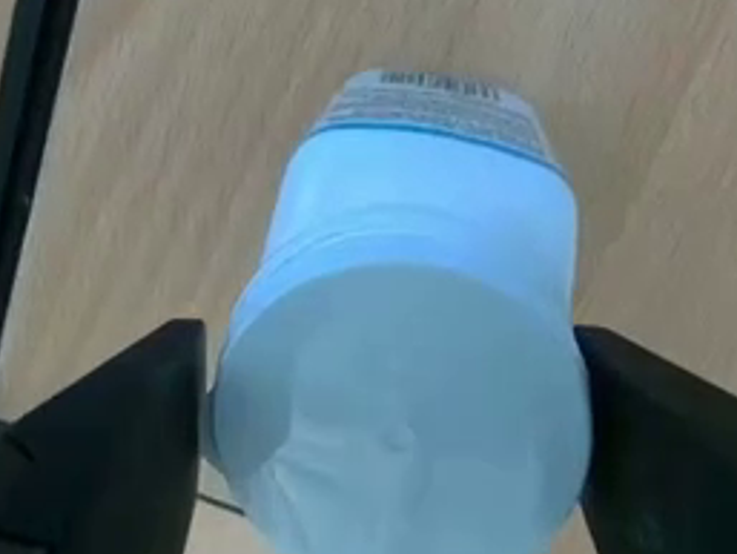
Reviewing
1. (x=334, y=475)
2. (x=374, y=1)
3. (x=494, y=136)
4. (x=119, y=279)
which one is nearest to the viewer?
(x=334, y=475)

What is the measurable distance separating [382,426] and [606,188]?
3.90 inches

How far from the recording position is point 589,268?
176 millimetres

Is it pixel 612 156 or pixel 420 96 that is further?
pixel 612 156

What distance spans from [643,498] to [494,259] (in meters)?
0.03

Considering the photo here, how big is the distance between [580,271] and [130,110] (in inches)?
3.54

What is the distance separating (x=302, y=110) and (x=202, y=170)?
2.3cm

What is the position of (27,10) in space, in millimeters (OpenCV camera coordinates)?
(-67, -52, 173)

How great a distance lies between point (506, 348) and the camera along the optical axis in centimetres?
8.5

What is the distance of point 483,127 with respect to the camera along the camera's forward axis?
0.398 feet

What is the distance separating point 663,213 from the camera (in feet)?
0.56

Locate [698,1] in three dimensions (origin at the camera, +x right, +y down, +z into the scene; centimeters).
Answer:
(5.6, -4.7, 15.9)

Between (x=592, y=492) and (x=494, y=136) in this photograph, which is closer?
(x=592, y=492)

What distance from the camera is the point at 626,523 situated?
0.09 m

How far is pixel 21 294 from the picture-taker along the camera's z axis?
0.19m

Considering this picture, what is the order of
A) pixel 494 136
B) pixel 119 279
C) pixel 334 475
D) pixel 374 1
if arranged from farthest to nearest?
1. pixel 119 279
2. pixel 374 1
3. pixel 494 136
4. pixel 334 475

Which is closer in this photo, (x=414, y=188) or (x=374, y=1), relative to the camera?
(x=414, y=188)

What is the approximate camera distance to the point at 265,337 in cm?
8.6

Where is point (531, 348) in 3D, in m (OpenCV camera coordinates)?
(0.014, 0.006, 0.085)

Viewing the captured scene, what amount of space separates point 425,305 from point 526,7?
0.10 m

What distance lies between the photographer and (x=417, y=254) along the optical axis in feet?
0.28

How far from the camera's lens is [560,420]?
0.283 feet

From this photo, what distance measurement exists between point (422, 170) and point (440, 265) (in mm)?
24
